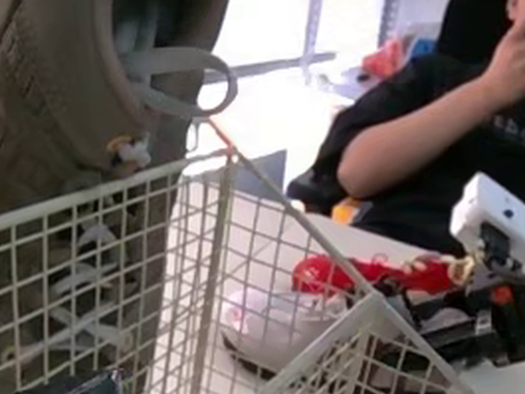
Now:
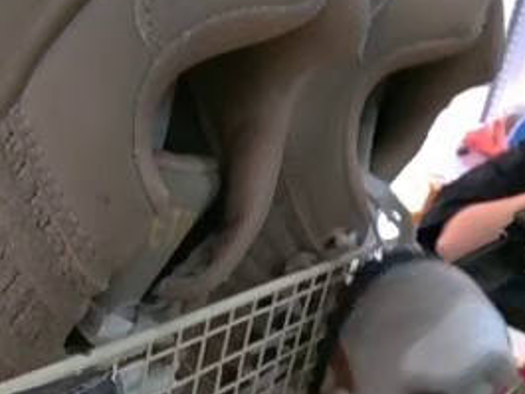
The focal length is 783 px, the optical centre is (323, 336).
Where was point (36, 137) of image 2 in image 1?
out of view
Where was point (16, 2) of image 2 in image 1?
out of view
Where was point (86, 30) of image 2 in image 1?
out of view
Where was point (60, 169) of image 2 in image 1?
out of view
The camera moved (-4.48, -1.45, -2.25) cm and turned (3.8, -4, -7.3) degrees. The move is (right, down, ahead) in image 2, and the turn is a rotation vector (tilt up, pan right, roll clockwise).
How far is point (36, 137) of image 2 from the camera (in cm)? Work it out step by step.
In image 1: out of view, so can't triangulate
Estimated depth ≈ 16.7 cm
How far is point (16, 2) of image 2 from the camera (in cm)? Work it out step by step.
In image 1: out of view, so can't triangulate
Estimated depth ≈ 16.0 cm
